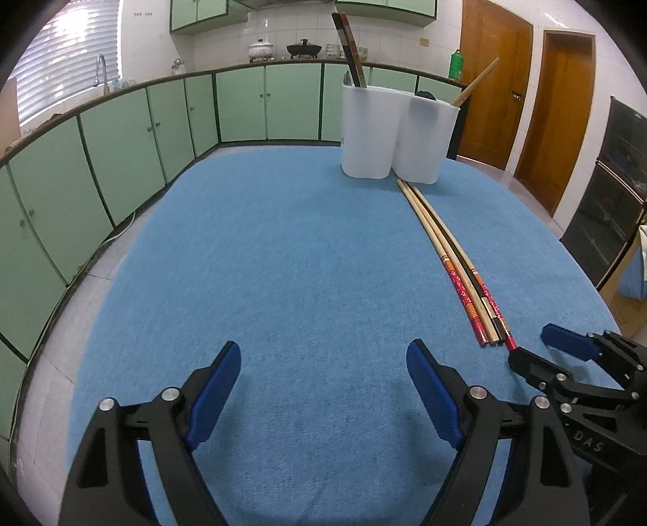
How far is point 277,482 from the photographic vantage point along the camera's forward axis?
88mm

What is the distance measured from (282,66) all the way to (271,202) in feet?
6.339

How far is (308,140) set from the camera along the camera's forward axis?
6.139 feet

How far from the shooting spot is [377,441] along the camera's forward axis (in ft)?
0.345

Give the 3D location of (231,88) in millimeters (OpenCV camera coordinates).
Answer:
(-774, -1555, 1538)

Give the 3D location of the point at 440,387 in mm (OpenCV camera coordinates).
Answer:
(43, 41, 77)

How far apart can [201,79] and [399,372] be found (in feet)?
7.315

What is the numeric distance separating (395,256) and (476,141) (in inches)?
110.95

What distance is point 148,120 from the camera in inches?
37.89

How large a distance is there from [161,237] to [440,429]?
0.873 ft

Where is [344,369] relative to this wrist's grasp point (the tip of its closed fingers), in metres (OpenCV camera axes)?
(0.012, 0.019, 0.004)

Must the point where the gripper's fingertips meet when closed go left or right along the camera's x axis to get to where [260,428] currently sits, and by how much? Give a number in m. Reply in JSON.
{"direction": "left", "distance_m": 0.033}

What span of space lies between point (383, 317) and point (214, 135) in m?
2.294

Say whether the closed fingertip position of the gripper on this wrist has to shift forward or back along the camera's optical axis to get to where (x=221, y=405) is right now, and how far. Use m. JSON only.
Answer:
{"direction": "back", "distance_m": 0.046}

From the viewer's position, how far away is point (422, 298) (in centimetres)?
17.2

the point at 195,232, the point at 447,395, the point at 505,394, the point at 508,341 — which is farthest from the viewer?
the point at 195,232

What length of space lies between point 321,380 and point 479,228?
245mm

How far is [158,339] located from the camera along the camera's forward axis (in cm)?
13.7

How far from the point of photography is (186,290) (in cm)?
16.7

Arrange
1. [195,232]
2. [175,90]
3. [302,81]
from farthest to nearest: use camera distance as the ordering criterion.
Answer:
[302,81]
[175,90]
[195,232]

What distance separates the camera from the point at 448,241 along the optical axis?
0.217 metres

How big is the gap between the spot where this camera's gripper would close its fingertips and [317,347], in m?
0.016

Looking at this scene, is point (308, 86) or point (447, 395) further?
point (308, 86)

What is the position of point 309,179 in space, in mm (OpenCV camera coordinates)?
(-18, -119, 295)

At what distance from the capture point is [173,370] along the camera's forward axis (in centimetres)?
12.4

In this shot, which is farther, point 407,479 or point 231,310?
point 231,310

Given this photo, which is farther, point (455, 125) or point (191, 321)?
point (455, 125)
